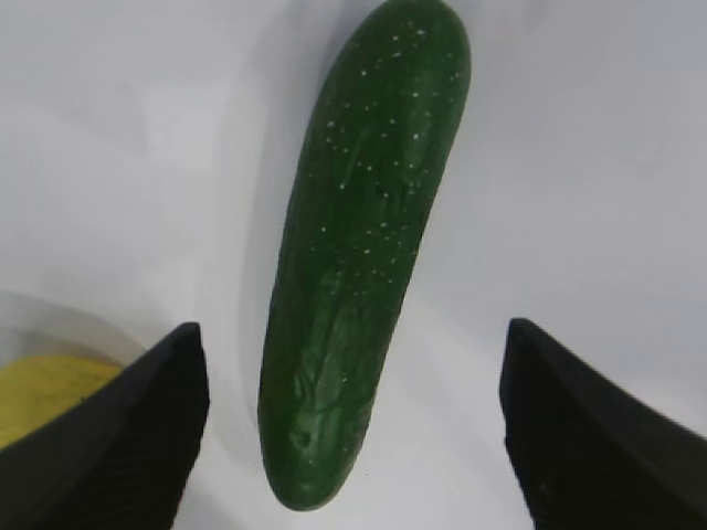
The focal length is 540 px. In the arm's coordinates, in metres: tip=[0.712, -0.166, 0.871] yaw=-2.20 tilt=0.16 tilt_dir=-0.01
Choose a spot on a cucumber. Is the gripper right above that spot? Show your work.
Cucumber: at (365, 266)
Where the gripper would land: (360, 294)
Error right in the image ~ 0.001 m
Error up in the image ~ 0.008 m
Image right, in the arm's axes = (cos(yaw), sin(yaw)) = (cos(-2.20), sin(-2.20)) = (-0.589, -0.808)
Image up, in the arm's axes = (-sin(yaw), cos(yaw)) = (0.808, -0.589)
Move = error right * image right + error up * image up = 0.001 * (-0.589, -0.808) + 0.008 * (0.808, -0.589) = (0.006, -0.006) m
Target = tip + move = (0.712, -0.166) + (0.006, -0.006) = (0.718, -0.172) m
Length of the move = sqrt(0.006**2 + (-0.006)**2) = 0.008 m
Lined up (within 0.02 m)? 0.008 < 0.02, so yes
